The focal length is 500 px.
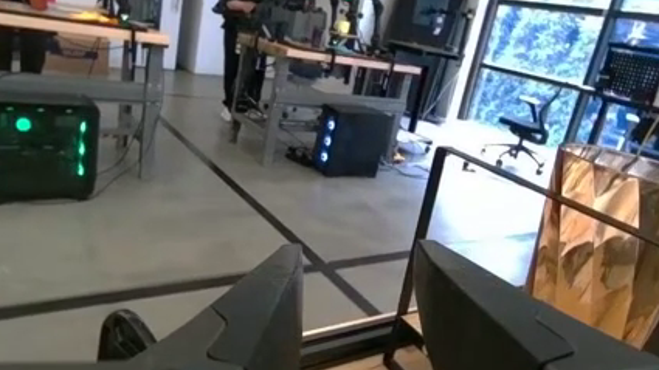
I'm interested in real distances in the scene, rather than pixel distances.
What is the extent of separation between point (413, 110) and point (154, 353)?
4666 millimetres

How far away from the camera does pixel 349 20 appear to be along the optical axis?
3.560 meters

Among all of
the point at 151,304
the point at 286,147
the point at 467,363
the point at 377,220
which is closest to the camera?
the point at 467,363

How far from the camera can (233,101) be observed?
3.613 m

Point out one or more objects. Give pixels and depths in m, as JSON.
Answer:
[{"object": "amber tumbler", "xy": [624, 257], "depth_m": 0.263}]

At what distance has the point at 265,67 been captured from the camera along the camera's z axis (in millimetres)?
3539

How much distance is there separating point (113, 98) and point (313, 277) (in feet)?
4.355

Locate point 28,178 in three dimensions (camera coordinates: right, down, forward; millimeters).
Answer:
(-1350, -27, 2190)

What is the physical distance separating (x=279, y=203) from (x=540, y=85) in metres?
3.535

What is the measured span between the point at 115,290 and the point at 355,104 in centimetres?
222.0

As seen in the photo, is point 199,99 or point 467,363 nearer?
point 467,363

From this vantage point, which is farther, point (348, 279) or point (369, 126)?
point (369, 126)

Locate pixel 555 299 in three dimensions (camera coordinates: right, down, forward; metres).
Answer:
(0.129, 0.066, 0.292)

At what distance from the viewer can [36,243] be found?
191.6 centimetres

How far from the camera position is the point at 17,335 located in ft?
4.754

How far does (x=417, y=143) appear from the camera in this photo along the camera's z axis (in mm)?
4647

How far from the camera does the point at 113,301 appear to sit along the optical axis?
168.7 centimetres

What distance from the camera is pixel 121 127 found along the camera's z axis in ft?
9.147
